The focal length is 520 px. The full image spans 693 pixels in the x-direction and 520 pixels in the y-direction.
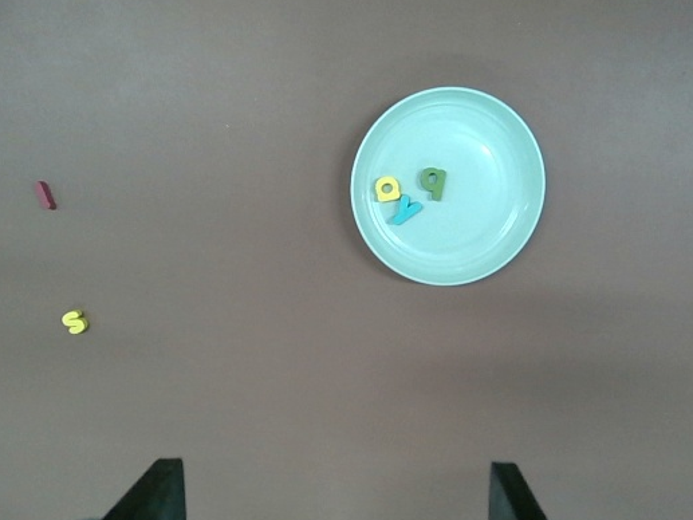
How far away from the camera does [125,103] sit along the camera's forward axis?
53.8 centimetres

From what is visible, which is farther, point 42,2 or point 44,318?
point 44,318

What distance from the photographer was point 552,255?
1.835 feet

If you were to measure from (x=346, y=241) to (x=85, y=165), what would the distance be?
279 millimetres

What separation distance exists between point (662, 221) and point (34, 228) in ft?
2.218

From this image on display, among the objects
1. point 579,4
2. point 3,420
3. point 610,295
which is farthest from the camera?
point 3,420

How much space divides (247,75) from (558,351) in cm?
45.1

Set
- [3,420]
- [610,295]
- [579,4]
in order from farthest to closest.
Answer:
1. [3,420]
2. [610,295]
3. [579,4]

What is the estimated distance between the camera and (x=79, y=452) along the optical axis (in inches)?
24.07

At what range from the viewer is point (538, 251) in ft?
1.834

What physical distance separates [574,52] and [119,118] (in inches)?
18.30

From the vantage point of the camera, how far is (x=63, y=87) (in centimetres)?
53.6

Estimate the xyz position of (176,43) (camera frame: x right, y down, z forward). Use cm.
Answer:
(-16.6, -21.2, 52.7)

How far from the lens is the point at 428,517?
24.47 inches

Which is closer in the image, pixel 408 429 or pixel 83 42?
pixel 83 42

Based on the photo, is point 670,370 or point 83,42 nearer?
point 83,42

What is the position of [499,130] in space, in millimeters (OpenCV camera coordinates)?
(156, -131, 524)

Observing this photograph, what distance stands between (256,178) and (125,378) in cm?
27.3

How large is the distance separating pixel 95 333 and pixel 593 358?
564mm

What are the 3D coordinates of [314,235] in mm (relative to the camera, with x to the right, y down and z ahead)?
(-34, -26, 560)

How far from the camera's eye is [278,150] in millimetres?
544

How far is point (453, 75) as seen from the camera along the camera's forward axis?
20.81 inches

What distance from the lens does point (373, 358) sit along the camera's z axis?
584 mm
